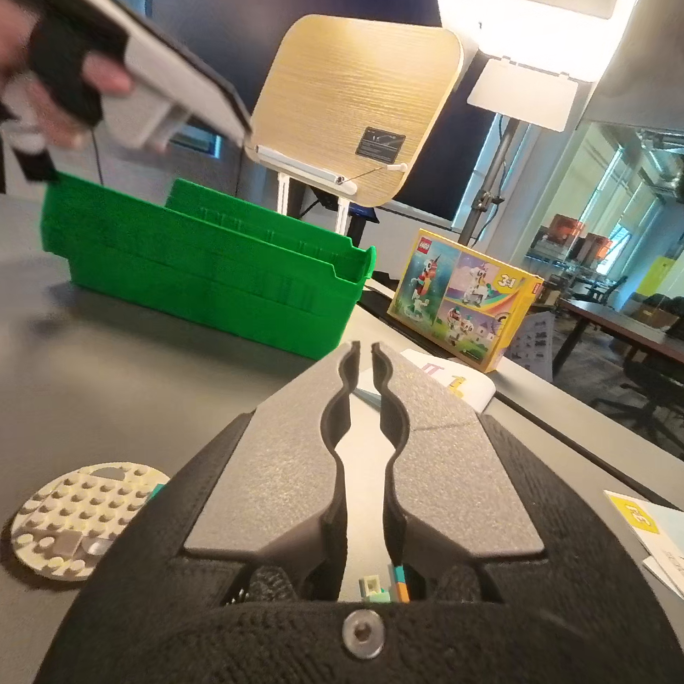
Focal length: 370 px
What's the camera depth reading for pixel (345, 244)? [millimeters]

533 millimeters.

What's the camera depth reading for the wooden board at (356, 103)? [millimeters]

576 millimeters.

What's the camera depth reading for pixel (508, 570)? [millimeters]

56 millimeters.

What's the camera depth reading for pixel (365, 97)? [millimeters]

568 millimeters.

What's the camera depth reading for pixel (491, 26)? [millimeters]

521 millimeters.

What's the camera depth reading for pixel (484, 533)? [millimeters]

62 millimeters.

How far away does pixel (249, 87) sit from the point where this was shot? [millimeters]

1425 millimeters.

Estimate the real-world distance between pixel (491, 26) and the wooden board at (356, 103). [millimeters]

199 millimeters.

